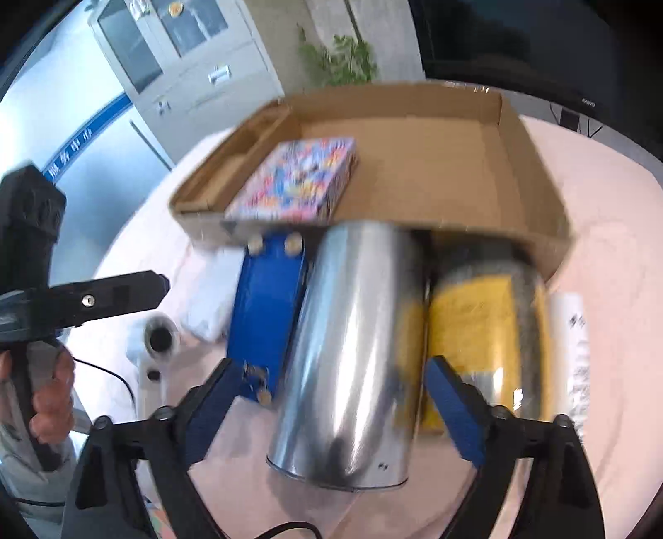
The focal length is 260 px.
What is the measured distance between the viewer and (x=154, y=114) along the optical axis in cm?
84.2

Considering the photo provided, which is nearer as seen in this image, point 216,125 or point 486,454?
point 486,454

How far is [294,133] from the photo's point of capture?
39.9 cm

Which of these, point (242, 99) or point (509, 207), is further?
point (242, 99)

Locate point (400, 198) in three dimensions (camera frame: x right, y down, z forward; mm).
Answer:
(87, -104, 285)

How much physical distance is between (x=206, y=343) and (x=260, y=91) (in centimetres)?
91.7

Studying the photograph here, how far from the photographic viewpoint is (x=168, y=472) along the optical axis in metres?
0.040

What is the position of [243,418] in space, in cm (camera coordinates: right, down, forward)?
(-7.9, 12.5, 20.6)

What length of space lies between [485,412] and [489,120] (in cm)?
48.5

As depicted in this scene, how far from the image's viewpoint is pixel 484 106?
0.300 m

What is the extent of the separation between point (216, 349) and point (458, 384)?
9.37 inches

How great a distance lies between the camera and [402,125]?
14.44 inches

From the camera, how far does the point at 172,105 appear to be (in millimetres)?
806

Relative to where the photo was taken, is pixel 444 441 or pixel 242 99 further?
pixel 242 99

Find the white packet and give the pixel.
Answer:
[574, 353]

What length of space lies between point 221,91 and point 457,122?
91.0 cm

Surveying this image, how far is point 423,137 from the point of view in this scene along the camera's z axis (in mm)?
338

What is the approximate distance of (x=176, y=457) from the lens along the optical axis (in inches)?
1.79
